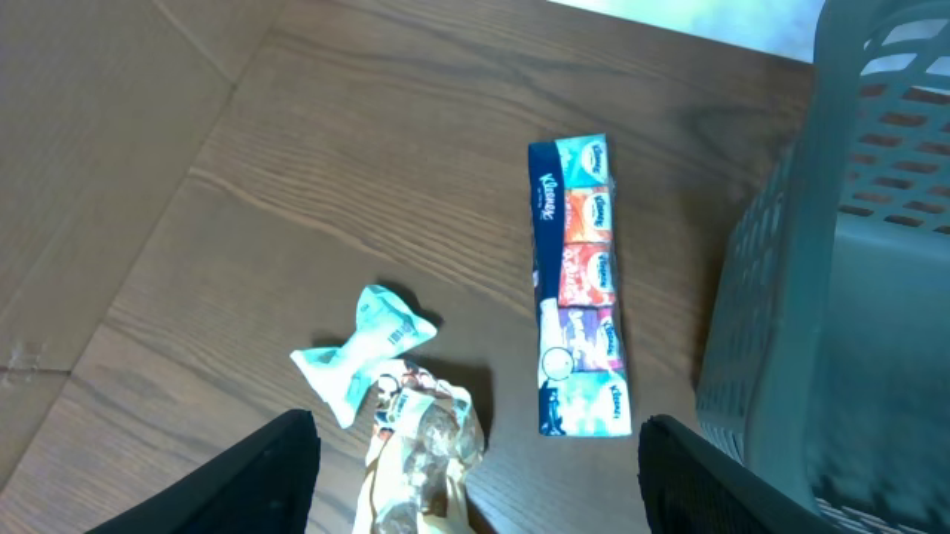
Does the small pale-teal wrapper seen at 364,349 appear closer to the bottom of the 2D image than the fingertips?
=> No
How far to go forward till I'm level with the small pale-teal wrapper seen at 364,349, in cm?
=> ~29.5 cm
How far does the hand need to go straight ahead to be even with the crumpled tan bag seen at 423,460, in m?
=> ~0.228 m
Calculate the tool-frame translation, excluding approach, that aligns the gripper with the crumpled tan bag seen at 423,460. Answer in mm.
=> Left 47 mm, down 260 mm
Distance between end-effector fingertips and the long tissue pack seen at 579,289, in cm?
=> ~32.7 cm
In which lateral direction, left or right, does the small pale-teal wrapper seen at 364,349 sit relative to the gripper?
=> Left
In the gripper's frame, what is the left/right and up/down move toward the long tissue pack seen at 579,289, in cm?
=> Right 8.6 cm, down 12.6 cm
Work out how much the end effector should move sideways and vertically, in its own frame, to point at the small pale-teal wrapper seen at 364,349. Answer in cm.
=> Left 10.5 cm, down 19.2 cm
